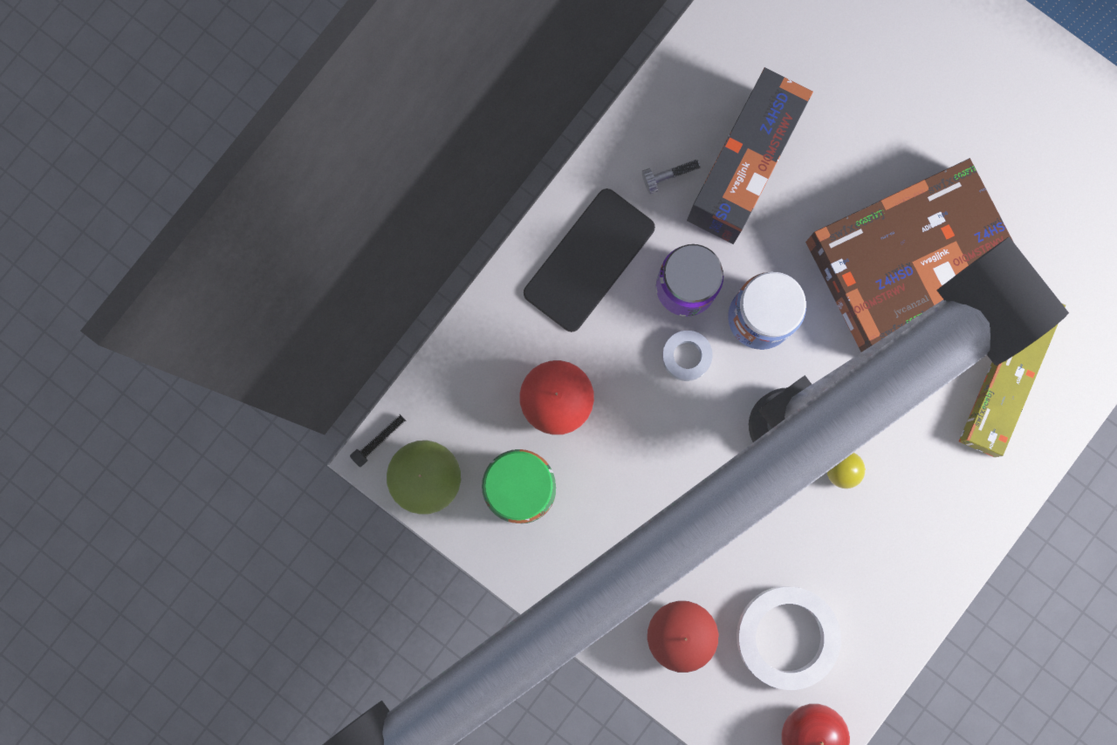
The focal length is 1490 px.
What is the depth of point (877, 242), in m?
1.659
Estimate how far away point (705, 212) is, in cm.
164.2
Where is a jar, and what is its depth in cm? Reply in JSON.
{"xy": [689, 280], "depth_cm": 162.0}
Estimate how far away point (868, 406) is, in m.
1.048
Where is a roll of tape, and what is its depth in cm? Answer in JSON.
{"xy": [825, 645], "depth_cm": 164.9}
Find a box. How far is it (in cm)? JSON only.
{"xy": [906, 249], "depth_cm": 165.8}
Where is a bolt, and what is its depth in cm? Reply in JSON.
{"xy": [370, 447], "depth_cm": 168.2}
